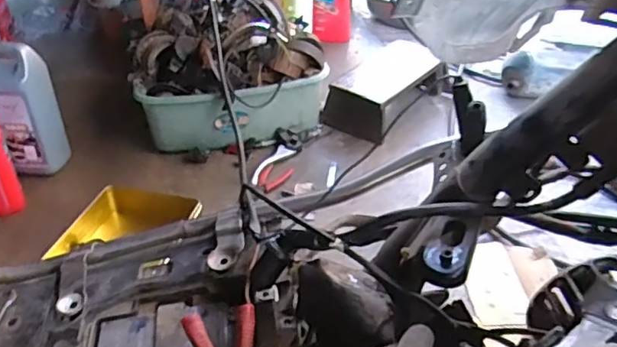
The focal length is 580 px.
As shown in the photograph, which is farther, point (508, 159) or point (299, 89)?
point (299, 89)

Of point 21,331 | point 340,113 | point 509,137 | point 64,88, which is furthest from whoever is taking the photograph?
point 64,88

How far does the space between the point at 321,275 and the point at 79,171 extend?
100.3cm

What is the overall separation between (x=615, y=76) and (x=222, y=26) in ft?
3.120

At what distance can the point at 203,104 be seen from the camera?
128.9 centimetres

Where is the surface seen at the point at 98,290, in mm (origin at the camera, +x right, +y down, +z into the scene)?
(-202, 112, 547)

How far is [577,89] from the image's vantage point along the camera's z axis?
0.431 m

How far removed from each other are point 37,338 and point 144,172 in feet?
2.602

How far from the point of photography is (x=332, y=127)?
4.743ft

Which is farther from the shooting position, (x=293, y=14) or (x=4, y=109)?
(x=293, y=14)

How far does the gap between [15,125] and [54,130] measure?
81mm

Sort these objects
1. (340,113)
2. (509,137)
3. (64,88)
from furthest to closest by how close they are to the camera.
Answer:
(64,88)
(340,113)
(509,137)

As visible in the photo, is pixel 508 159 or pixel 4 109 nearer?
pixel 508 159

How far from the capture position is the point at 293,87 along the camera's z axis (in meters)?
1.309

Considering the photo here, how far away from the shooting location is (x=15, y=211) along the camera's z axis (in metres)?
1.171

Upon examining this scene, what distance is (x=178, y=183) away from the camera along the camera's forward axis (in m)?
1.296

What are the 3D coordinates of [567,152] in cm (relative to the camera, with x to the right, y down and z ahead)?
(21.0, -1.7, 48.1)

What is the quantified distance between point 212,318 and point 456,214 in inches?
9.20

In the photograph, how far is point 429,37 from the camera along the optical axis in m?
0.334

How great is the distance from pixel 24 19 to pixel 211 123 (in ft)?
4.171

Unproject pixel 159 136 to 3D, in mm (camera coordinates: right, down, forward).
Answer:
(-337, -84, 1288)

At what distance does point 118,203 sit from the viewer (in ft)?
3.823

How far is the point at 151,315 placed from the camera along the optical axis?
1.759 feet
